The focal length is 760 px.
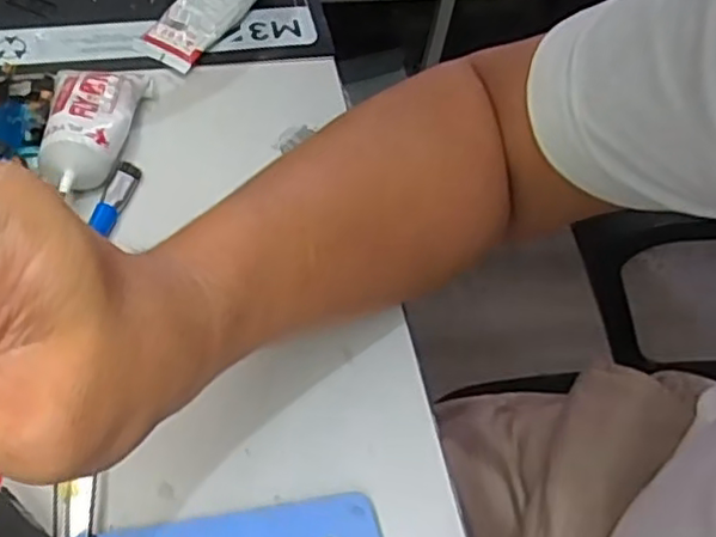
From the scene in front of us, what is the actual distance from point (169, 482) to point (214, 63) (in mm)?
278

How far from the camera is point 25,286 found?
0.169 metres

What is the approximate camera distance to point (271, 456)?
1.088 feet

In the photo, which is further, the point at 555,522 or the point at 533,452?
the point at 533,452

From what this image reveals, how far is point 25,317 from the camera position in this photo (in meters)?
0.172

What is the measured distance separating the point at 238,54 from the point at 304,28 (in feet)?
0.169

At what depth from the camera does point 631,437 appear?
1.576 ft

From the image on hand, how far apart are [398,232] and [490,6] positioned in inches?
50.71

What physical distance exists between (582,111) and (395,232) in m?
0.090

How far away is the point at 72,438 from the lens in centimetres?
17.0

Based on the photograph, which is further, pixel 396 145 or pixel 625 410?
pixel 625 410

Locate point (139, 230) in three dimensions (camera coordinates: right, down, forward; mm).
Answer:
(-120, -21, 399)

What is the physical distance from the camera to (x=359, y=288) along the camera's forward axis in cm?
31.9

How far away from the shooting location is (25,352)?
17.3 cm

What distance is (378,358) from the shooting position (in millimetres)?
367

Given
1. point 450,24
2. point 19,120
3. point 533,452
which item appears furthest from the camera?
point 450,24

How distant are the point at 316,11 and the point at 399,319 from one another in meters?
0.266

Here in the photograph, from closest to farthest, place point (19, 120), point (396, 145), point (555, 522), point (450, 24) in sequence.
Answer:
point (396, 145) → point (19, 120) → point (555, 522) → point (450, 24)

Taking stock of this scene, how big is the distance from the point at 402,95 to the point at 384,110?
17 mm

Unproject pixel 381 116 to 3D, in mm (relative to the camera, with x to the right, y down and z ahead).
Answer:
(9, -70, 352)

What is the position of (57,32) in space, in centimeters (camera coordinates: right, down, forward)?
(-20.4, -16.1, 47.9)

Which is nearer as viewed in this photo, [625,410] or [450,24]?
[625,410]

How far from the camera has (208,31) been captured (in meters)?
0.483
